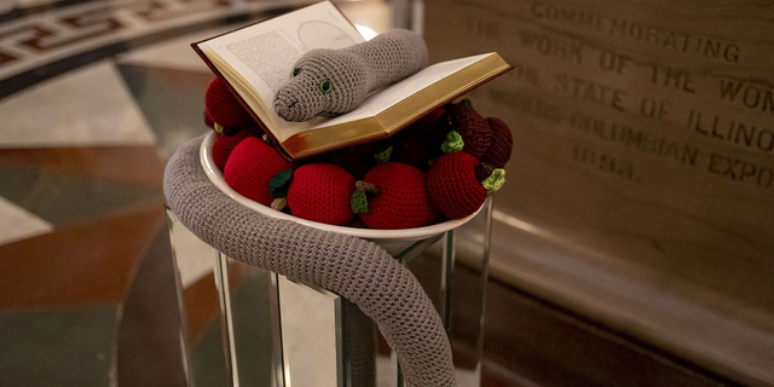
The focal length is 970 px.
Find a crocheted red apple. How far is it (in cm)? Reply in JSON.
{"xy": [315, 192], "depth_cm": 95.5}
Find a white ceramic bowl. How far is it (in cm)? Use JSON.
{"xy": [313, 224], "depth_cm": 95.6}
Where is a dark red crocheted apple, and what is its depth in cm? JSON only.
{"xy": [397, 198], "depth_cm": 95.5}
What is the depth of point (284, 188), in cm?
98.0
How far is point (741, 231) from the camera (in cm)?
135.3
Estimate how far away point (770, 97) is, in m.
1.253
